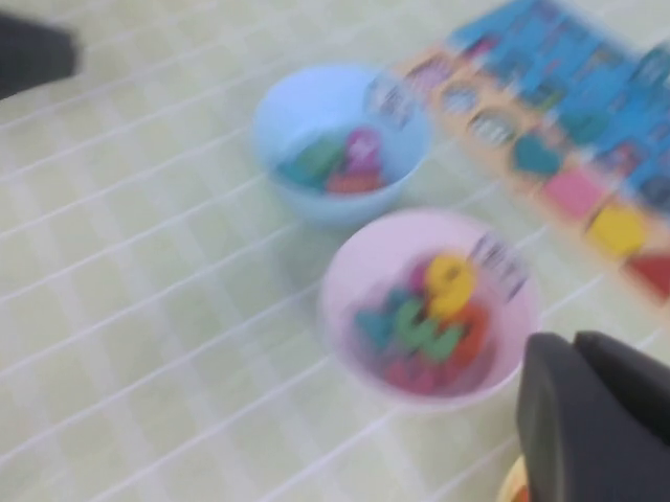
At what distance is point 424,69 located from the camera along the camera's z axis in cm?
52.8

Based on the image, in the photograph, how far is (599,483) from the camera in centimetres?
6.7

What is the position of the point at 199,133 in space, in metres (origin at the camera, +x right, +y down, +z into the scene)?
(-0.097, -0.095, 0.483)

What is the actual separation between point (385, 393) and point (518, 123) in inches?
10.35

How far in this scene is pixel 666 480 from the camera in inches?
2.66

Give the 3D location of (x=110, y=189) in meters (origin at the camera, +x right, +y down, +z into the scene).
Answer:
(-0.153, -0.049, 0.450)

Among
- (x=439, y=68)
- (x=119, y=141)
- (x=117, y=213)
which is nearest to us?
(x=117, y=213)

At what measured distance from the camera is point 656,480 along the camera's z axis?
0.222 feet

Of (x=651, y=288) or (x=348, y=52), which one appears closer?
(x=651, y=288)

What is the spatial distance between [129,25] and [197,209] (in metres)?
0.215

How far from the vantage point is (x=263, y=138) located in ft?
1.483

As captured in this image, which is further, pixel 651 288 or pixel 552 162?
pixel 552 162

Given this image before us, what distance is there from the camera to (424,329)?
38.1cm

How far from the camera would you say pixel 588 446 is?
76 millimetres

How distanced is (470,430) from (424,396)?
0.036 metres

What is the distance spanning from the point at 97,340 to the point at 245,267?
0.100 metres

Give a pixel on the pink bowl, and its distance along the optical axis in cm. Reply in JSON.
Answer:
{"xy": [351, 261], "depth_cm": 38.8}

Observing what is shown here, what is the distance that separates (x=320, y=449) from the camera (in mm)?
349
